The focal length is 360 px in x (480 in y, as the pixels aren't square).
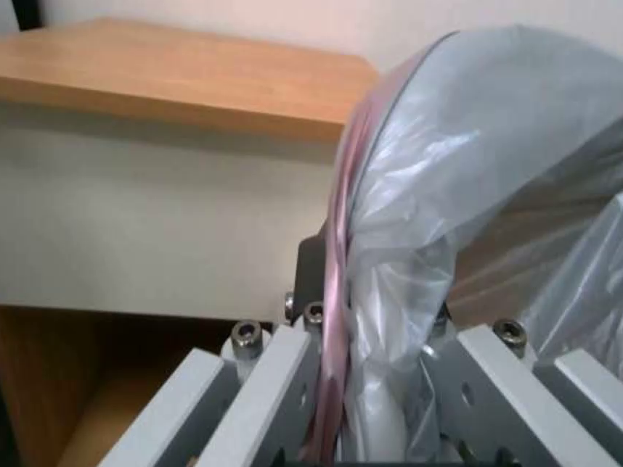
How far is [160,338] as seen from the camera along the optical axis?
632 mm

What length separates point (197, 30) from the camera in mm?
550

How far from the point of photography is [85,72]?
281 mm

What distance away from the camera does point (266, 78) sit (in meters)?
0.353

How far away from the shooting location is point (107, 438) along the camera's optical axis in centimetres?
50.2

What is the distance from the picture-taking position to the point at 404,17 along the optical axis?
1.827ft

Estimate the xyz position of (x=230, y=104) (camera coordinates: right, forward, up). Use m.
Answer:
(-0.060, 0.268, 0.073)

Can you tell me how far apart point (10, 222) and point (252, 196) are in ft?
0.664

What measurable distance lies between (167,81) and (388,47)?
15.50 inches

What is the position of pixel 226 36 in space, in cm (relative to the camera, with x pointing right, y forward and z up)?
(-12.8, 53.5, 22.3)

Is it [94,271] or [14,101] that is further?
[94,271]

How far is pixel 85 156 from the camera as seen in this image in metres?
0.281

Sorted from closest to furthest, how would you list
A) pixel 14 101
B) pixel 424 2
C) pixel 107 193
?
pixel 14 101 < pixel 107 193 < pixel 424 2

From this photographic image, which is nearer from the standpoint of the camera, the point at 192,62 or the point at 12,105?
the point at 12,105

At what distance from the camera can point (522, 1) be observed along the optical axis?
553 mm

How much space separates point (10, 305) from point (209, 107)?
0.809 ft

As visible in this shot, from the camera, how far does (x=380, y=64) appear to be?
0.583m

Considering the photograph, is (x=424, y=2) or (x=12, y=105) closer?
(x=12, y=105)

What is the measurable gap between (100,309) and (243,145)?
186mm

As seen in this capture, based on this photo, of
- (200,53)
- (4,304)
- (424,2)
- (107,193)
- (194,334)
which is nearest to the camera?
(107,193)

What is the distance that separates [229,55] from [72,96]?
0.682 feet

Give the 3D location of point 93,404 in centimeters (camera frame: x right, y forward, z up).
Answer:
(-31.9, 53.1, -18.8)

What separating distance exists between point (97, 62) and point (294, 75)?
0.602 ft
